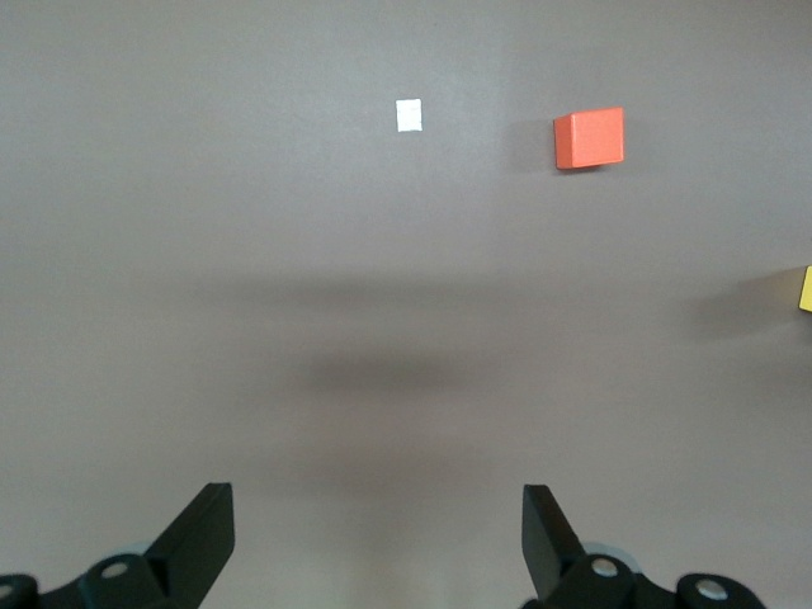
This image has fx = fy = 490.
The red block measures 6.1 cm across.
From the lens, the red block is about 46.0 cm away.
